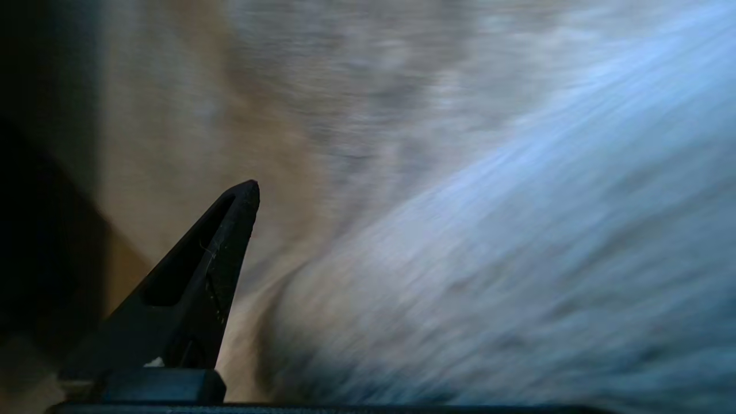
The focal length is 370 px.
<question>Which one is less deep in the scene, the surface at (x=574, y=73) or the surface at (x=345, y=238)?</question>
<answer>surface at (x=574, y=73)</answer>
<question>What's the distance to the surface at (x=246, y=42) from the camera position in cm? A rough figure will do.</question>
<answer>20</answer>
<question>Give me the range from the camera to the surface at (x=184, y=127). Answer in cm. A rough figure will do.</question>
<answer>27</answer>
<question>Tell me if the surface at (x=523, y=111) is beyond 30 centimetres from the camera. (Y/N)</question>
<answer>N</answer>
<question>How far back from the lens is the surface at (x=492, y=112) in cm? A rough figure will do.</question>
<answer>15</answer>
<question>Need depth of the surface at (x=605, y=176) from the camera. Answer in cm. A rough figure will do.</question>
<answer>14</answer>
